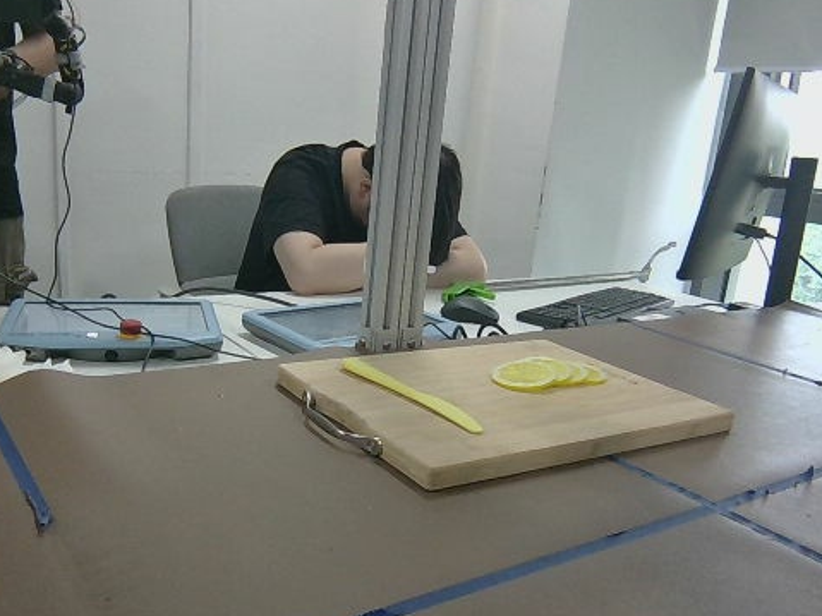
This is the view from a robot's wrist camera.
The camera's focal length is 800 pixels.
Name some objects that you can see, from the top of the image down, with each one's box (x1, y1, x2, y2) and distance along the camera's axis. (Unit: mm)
computer monitor: [676, 69, 817, 305], 1279 mm
gray office chair: [165, 185, 261, 290], 2054 mm
black keyboard: [517, 287, 673, 329], 1596 mm
black computer mouse: [441, 295, 499, 326], 1435 mm
blue tray: [242, 300, 456, 353], 1210 mm
wooden cutting board: [278, 340, 733, 491], 602 mm
yellow knife: [341, 357, 482, 434], 703 mm
lemon slice: [491, 357, 556, 391], 721 mm
lemon slice: [525, 357, 573, 384], 733 mm

